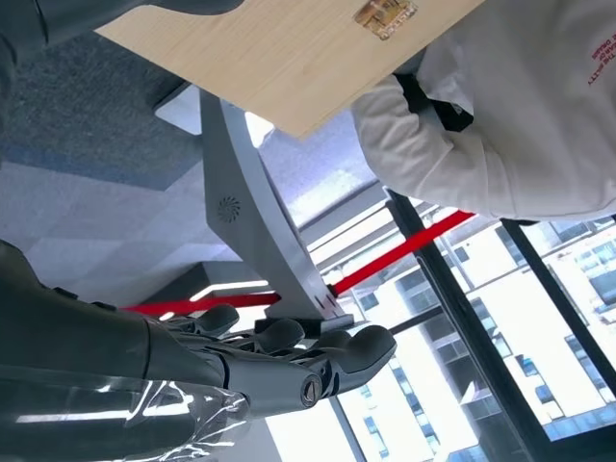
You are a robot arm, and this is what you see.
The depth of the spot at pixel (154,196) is 2.15 m.
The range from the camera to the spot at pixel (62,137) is 1.49 m.
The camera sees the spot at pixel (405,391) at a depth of 3.60 m.
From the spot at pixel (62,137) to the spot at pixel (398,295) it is 2.96 m.
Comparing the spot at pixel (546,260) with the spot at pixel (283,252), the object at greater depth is the spot at pixel (546,260).
